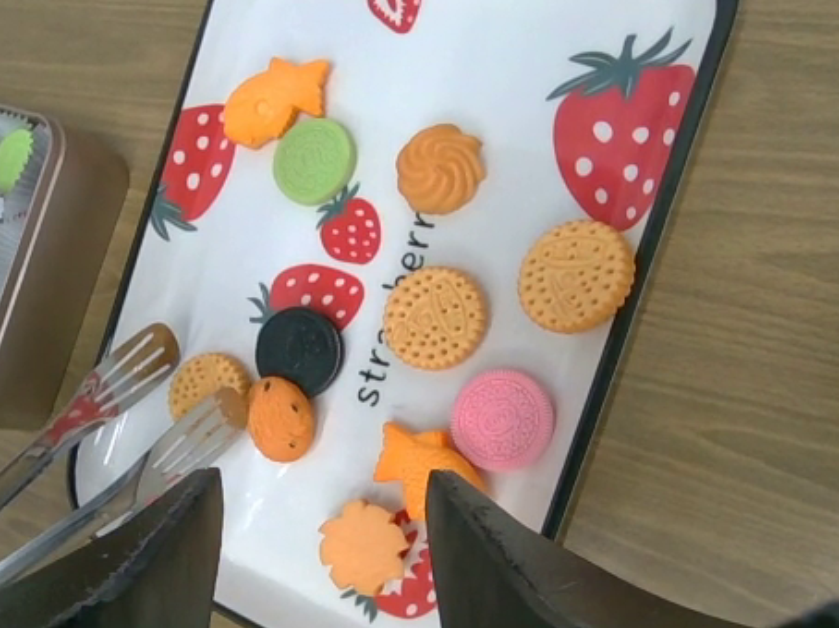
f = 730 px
Question: Is the orange cookie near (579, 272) located up or down from the tray near (485, 43), as seen in the picture?
Answer: down

Question: If the fingers spread to 2 centimeters, is the orange cookie narrow enough for them?
Answer: No.

Question: In this wrist photo, which way must the orange cookie be shifted sideways to sit at the horizontal centre?
Answer: left

